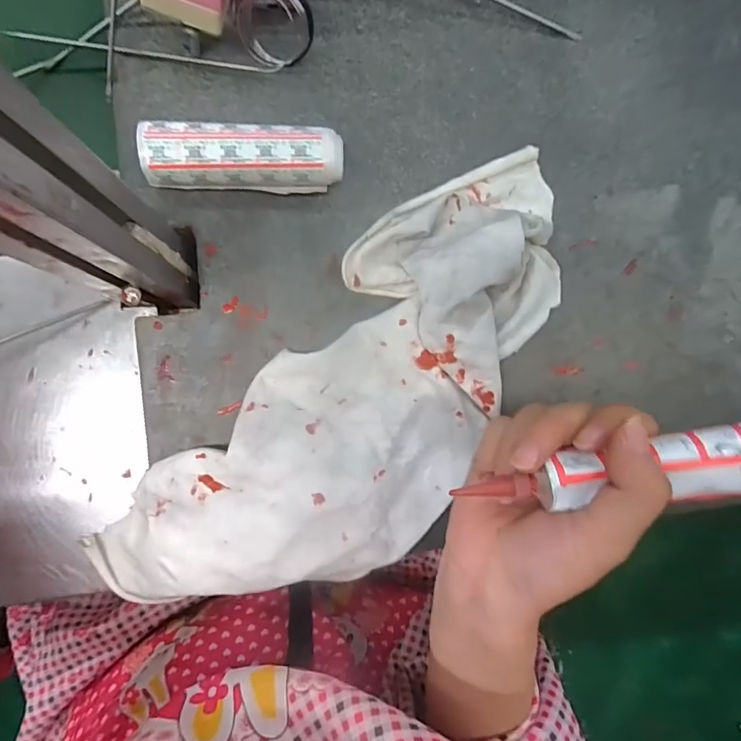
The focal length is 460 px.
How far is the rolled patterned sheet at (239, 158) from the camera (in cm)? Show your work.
Opposite edges: (137, 154), (344, 162)
True span ~ 12.6 cm
Span in pixels = sqrt((344 - 137)**2 + (162 - 154)**2) = 207 px
Depth = focal length * true span / span in pixels = 460 * 12.6 / 207 = 28.0 cm
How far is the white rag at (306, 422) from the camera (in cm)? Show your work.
Opposite edges: (535, 147), (127, 601)
True span ~ 37.4 cm
Span in pixels = sqrt((535 - 127)**2 + (601 - 147)**2) = 610 px
Depth = focal length * true span / span in pixels = 460 * 37.4 / 610 = 28.2 cm
